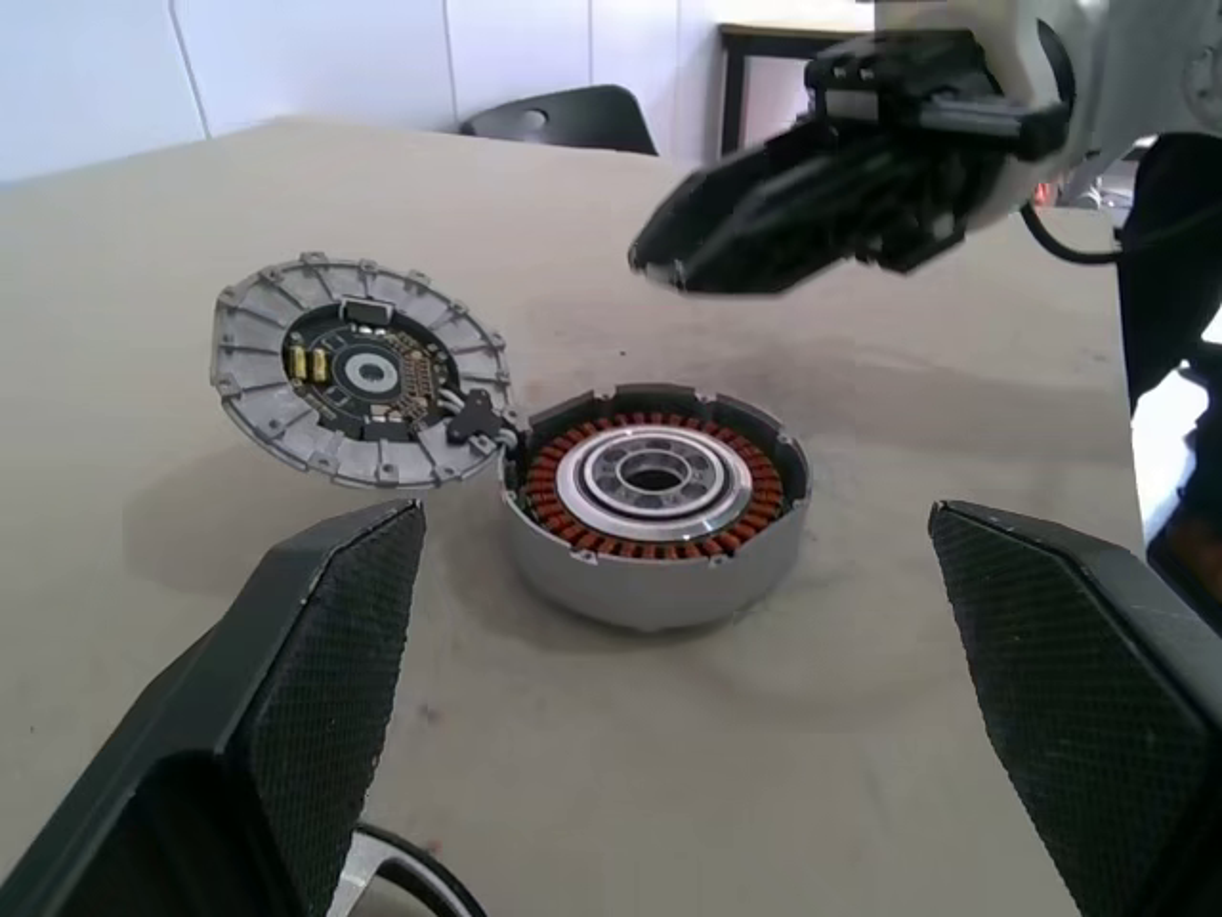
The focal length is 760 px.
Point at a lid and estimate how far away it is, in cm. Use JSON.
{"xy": [350, 367], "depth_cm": 22.8}
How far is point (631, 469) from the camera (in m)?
0.229
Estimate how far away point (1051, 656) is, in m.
0.074
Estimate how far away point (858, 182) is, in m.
0.201
